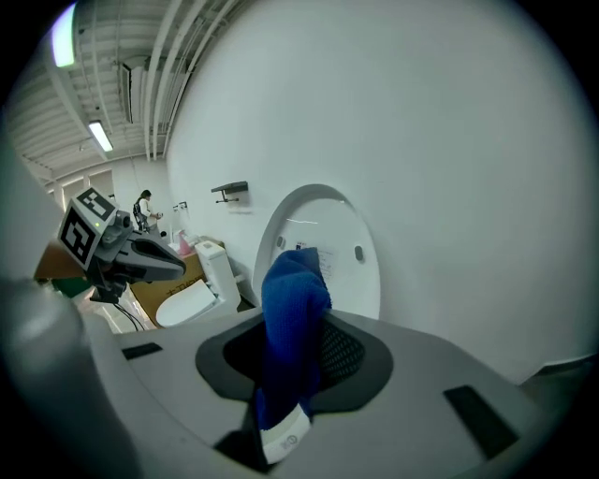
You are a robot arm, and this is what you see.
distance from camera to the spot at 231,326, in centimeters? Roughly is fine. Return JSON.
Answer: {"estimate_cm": 7}
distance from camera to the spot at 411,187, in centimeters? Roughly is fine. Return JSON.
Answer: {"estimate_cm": 30}
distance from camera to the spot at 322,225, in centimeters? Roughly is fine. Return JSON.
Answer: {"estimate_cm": 43}
